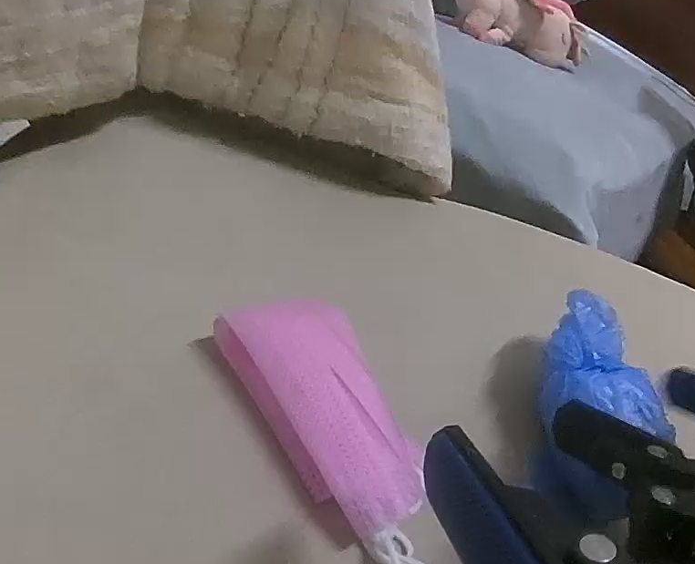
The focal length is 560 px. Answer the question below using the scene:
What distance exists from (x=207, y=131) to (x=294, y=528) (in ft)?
0.75

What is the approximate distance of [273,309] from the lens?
0.631 feet

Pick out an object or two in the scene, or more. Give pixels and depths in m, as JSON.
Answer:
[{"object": "pink face mask", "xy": [316, 409], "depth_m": 0.170}]

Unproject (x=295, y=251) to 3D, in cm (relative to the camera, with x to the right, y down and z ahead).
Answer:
(-2.3, -1.3, 24.9)

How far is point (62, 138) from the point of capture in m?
0.26

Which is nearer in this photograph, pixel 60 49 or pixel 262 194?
pixel 60 49

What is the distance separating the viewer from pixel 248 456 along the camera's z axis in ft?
0.55

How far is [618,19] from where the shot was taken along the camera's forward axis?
2062 millimetres

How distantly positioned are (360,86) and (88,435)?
0.690 ft

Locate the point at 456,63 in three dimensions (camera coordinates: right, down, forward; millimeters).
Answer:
(176, -318, 781)

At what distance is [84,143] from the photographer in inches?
10.33

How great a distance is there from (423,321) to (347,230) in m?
0.06

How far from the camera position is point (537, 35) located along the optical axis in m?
1.06

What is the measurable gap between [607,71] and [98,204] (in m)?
1.52

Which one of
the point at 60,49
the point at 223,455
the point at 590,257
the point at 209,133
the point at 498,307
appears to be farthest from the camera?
the point at 590,257

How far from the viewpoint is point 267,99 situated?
0.912ft

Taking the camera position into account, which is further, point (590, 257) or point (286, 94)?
point (590, 257)

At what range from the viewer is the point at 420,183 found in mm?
316
